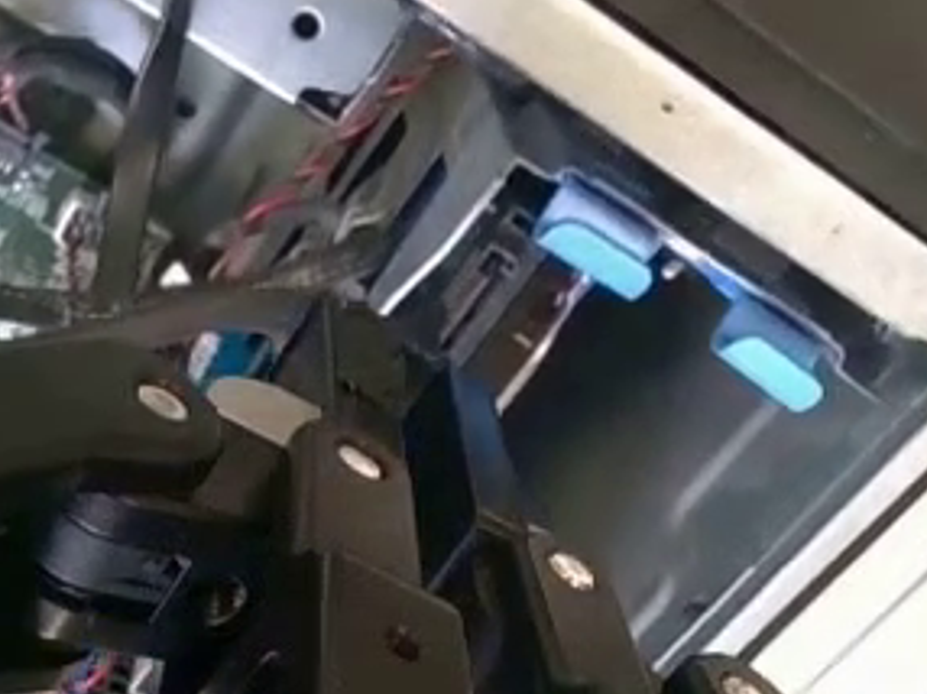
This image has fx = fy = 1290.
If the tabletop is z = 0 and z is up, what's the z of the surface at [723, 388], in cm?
~10.7 cm
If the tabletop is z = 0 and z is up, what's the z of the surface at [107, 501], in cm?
~22.8 cm
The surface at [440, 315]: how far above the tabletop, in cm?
~14.2 cm
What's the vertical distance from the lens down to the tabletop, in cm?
~31.5 cm
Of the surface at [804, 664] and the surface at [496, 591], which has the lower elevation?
the surface at [804, 664]
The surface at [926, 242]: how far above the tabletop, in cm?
~16.4 cm
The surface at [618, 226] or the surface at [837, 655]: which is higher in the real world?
the surface at [618, 226]
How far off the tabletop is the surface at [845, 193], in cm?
~16.4 cm
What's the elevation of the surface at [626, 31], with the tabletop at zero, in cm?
~16.3 cm
